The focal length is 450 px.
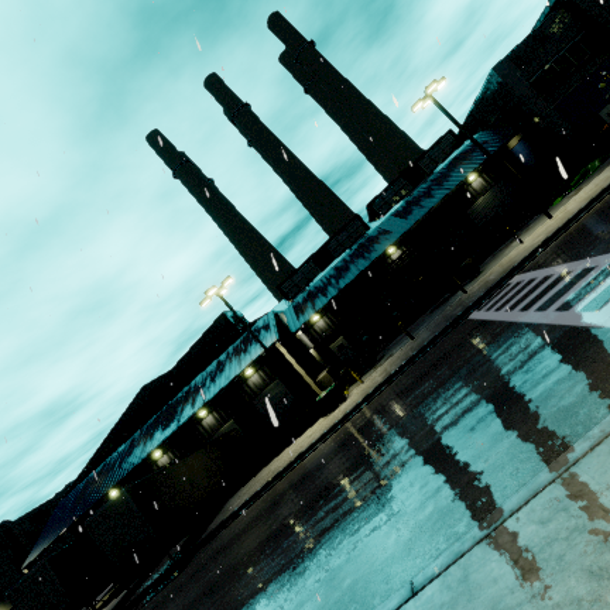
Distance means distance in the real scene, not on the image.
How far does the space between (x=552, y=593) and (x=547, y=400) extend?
4.41m

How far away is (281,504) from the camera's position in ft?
55.1

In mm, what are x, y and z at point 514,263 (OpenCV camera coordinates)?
(9902, -1962, 21208)

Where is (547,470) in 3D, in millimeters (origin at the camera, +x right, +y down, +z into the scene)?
(3018, 2065, 5651)

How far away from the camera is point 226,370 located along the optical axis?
32336 mm

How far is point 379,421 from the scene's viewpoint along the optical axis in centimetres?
1623

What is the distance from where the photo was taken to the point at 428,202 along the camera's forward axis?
3580cm

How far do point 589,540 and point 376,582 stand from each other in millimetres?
3895

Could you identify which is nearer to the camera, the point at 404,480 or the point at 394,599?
the point at 394,599

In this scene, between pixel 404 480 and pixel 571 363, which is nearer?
pixel 571 363

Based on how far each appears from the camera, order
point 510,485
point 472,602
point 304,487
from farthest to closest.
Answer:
point 304,487 → point 510,485 → point 472,602

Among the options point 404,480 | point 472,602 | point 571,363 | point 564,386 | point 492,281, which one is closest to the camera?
point 472,602

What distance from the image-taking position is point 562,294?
12.4 meters

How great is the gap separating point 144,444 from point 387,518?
28351mm

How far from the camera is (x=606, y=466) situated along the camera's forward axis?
4943 mm

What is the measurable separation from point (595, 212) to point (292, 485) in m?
16.6

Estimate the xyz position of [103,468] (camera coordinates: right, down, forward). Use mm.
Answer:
(-15913, 12912, 36181)

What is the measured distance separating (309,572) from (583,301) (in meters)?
8.69

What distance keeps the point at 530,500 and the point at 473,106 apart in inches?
1596

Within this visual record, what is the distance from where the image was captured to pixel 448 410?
11.5 meters

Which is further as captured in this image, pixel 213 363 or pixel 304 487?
pixel 213 363

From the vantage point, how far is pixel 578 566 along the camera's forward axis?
413cm

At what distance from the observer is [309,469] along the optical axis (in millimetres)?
18320
